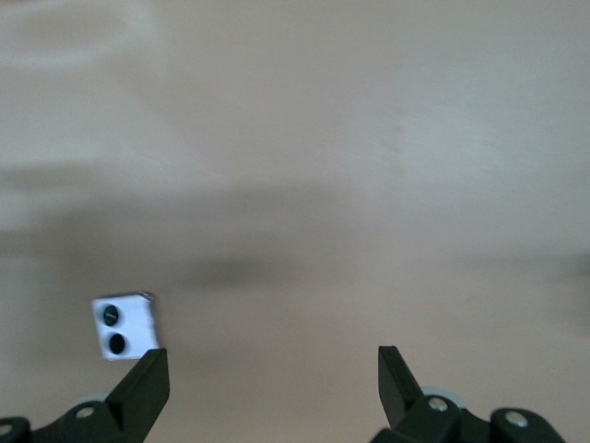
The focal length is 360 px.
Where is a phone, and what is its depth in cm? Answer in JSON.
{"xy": [125, 328], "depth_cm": 46.8}
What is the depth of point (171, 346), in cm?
48.4
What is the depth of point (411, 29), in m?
0.40
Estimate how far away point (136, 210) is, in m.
0.46
